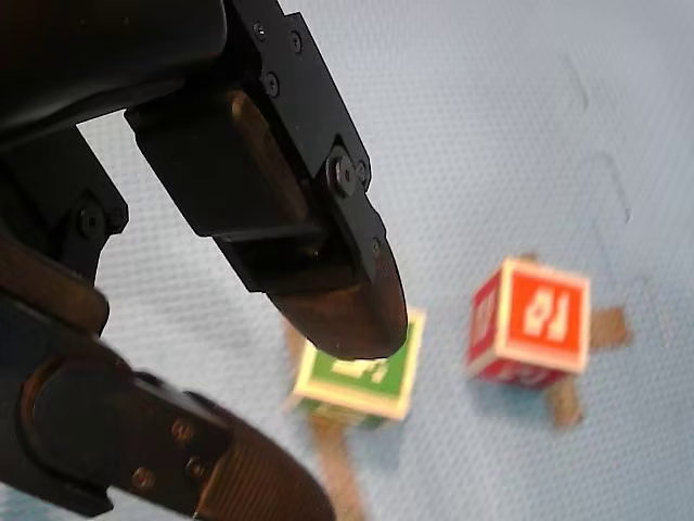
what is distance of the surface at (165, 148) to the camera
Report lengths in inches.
About 4.6 in.

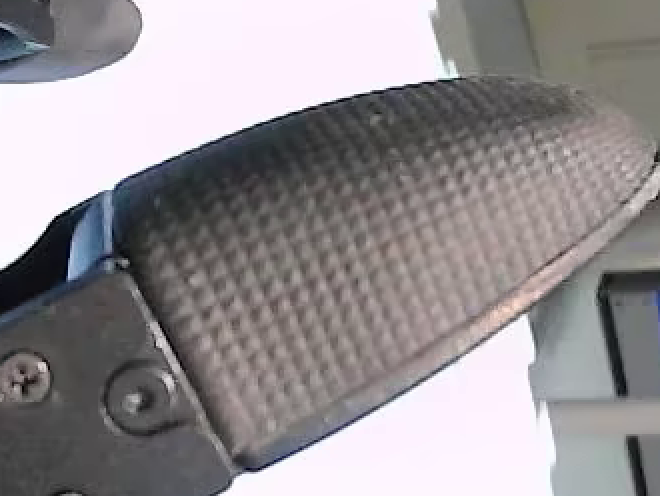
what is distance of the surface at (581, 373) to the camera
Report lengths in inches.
About 114.1 in.

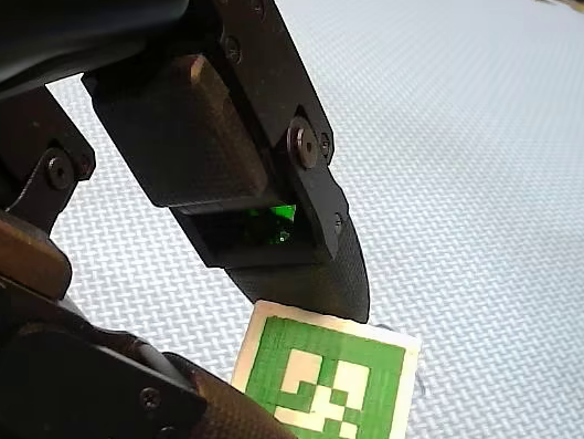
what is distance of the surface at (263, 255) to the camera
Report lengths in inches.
About 5.6 in.

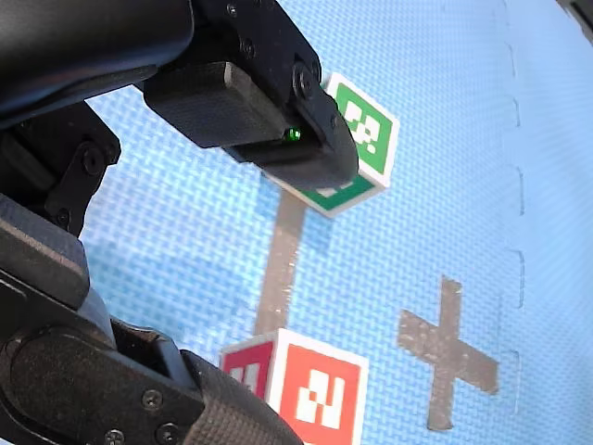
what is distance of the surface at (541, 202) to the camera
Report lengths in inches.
About 15.6 in.

